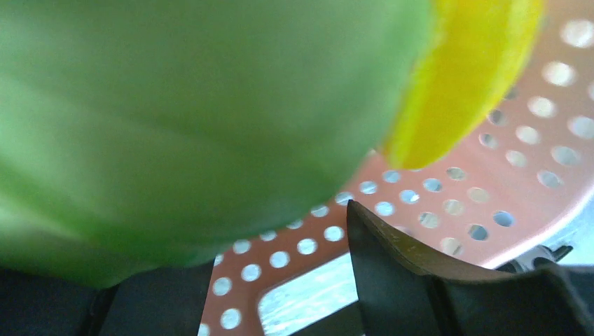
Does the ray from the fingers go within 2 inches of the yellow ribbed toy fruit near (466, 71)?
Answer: No
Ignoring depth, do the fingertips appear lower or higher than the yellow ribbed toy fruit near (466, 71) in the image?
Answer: Lower
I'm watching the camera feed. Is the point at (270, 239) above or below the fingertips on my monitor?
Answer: Below
